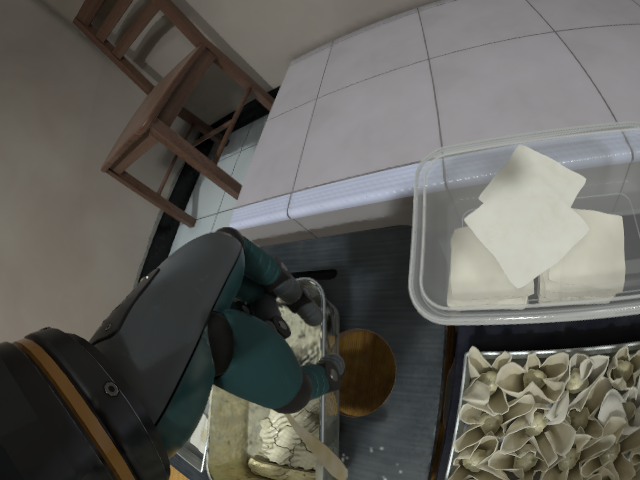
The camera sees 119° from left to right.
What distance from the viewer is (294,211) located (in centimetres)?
60.4

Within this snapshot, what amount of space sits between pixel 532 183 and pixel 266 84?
1169mm

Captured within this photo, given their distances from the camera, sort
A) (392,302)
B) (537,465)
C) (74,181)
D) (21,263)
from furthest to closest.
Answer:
(74,181) → (21,263) → (392,302) → (537,465)

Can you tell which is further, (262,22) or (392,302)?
(262,22)

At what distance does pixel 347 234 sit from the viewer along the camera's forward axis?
37.8cm

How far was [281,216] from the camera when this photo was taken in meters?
0.624

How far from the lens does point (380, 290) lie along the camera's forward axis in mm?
318

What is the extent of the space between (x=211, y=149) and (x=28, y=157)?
0.912m

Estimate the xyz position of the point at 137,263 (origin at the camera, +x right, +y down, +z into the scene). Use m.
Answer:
(-0.747, 0.096, 1.105)

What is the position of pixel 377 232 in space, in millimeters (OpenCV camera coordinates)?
(67, -9, 354)

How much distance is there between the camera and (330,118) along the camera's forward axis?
68.3cm

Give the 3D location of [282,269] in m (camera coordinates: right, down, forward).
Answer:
(-0.021, 0.017, 0.175)

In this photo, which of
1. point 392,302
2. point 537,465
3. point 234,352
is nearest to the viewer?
point 234,352

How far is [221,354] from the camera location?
8.8 cm

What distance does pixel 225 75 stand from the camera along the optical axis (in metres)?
1.102

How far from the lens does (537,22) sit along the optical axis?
45.1 centimetres

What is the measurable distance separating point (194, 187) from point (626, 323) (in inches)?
60.00

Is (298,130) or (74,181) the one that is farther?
(74,181)

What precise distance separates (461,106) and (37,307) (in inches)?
53.17

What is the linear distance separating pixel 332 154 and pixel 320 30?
59.8 cm

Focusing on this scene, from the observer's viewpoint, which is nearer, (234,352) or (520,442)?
(234,352)

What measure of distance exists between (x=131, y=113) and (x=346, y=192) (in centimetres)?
115.2

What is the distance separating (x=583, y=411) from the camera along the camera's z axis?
0.479 feet
